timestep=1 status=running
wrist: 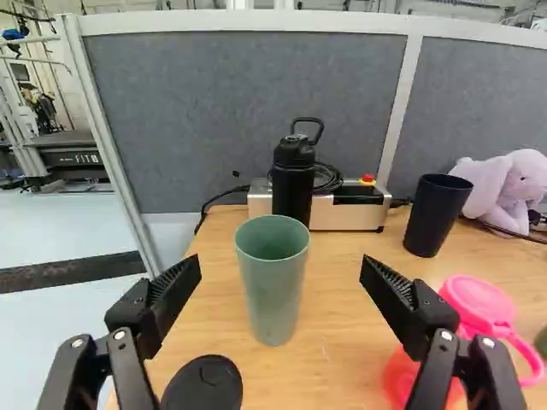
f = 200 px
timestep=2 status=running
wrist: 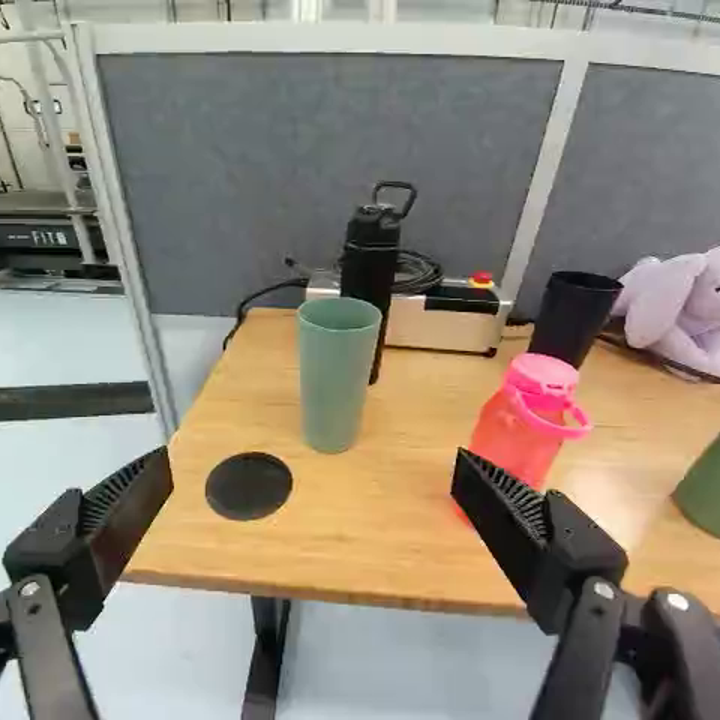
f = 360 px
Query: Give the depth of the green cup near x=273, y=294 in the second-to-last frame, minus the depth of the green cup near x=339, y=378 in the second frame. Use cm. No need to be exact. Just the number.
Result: -14
